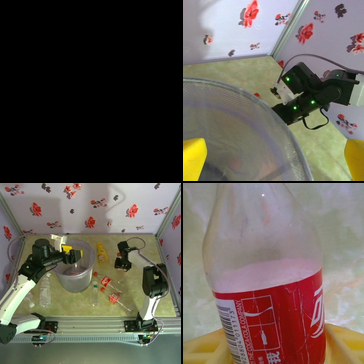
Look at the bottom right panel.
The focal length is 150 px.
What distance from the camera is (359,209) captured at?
11.9 cm

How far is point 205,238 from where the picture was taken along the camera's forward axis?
135 millimetres

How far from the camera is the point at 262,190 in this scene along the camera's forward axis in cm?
12.1

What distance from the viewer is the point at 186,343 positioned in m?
0.071

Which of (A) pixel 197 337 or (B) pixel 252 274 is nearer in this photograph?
(B) pixel 252 274

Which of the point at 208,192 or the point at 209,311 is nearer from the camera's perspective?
the point at 208,192

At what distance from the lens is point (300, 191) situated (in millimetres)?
120

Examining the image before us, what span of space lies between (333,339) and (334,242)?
0.283 ft

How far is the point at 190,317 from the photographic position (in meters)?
0.153

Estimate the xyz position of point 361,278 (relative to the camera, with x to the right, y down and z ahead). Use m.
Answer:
(0.081, 0.004, 0.130)

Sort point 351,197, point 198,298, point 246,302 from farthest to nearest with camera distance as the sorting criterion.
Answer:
point 198,298 → point 351,197 → point 246,302

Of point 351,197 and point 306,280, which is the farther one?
point 351,197

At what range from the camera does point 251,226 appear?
0.407 ft

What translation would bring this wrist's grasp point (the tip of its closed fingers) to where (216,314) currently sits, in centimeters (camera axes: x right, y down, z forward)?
(-6.3, 0.5, 5.8)

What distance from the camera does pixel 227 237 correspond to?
12.7 cm

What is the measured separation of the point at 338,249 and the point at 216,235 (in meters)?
0.109

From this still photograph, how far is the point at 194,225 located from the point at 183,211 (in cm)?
1.5

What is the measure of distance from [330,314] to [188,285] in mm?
142

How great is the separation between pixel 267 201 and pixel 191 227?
7.2 centimetres

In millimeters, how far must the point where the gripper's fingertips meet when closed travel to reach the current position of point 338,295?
72

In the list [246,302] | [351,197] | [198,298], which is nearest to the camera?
[246,302]

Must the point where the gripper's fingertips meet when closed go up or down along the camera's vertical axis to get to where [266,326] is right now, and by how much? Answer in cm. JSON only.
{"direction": "up", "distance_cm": 1.6}

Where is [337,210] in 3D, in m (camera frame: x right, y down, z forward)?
(0.054, -0.053, 0.121)

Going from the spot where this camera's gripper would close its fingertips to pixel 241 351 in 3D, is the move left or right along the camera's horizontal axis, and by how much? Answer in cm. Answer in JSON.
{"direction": "left", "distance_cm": 1.9}

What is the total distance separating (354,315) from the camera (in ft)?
0.453

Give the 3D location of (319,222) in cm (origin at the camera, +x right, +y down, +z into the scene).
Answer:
(3.9, -4.4, 12.4)

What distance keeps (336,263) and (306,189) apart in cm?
6.8
